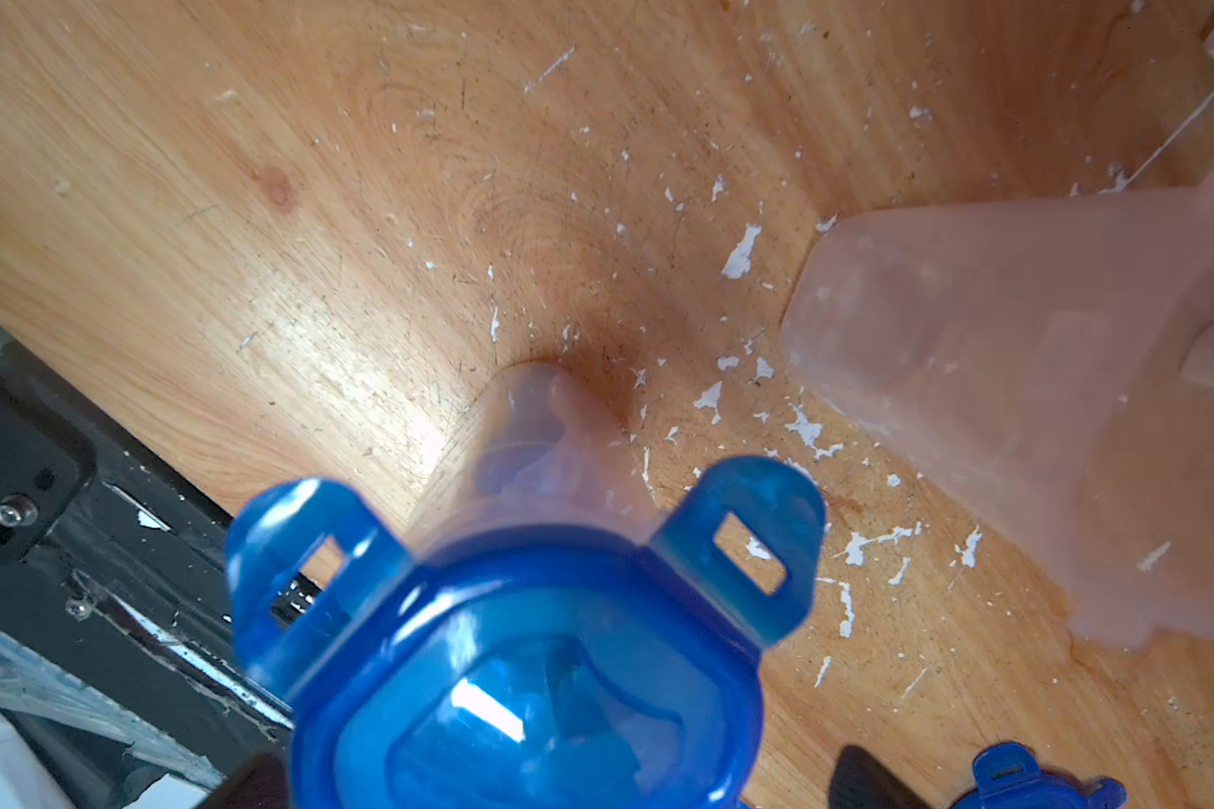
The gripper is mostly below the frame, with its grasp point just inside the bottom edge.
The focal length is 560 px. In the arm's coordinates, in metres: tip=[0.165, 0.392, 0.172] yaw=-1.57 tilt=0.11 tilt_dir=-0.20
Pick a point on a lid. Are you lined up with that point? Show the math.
Lid: at (524, 709)
Spot straight below the gripper: (564, 760)
Error right in the picture: about -0.007 m
Error up in the picture: about 0.011 m
Picture right, in the arm's axes = (cos(yaw), sin(yaw)) = (cos(-1.57), sin(-1.57)) = (0.001, -1.000)
Picture up, in the arm's axes = (-sin(yaw), cos(yaw)) = (1.000, 0.001)
Move = error right * picture right + error up * picture up = -0.007 * (0.001, -1.000) + 0.011 * (1.000, 0.001) = (0.011, 0.007) m
Target = tip + move = (0.165, 0.392) + (0.011, 0.007) = (0.176, 0.399) m
Length of the move = sqrt(0.011^2 + 0.007^2) = 0.013 m
Lined up (within 0.02 m)? 0.013 < 0.02, so yes
